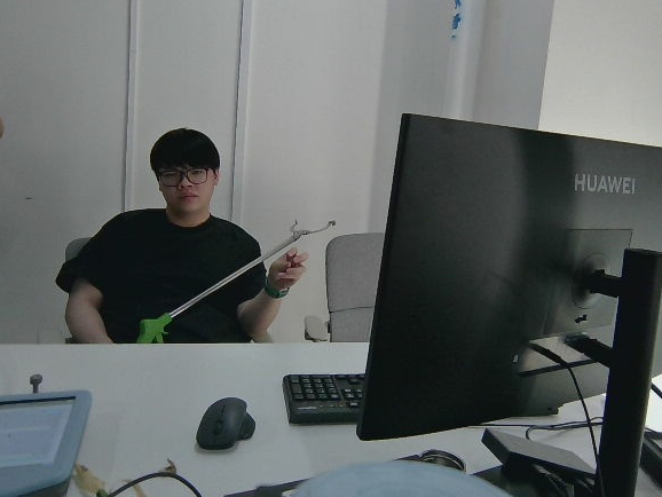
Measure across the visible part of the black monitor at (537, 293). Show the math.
Real size: about 31.3 cm
Edge pixels: (521, 414), (560, 134)
Size in pixels = sqrt((560 - 521)^2 + (414 - 134)^2) = 283 px
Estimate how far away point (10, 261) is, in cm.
207.5
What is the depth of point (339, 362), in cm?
101.7
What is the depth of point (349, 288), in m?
1.733
